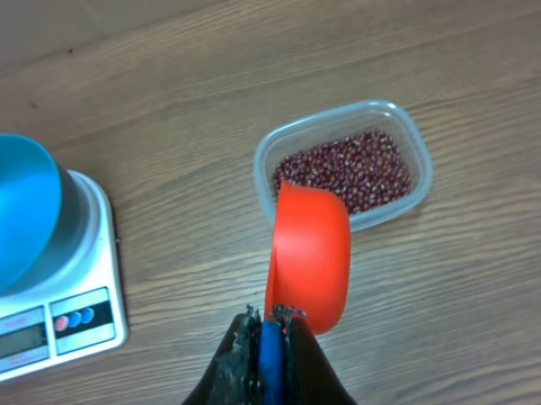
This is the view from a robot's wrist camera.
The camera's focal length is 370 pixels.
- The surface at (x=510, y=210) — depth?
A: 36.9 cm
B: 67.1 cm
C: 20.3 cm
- A
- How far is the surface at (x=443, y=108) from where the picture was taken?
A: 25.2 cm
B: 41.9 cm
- B
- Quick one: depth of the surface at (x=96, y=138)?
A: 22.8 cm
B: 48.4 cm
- B
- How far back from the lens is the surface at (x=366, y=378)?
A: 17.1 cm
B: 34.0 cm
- B
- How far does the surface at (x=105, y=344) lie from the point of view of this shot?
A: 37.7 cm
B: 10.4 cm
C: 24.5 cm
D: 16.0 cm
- A
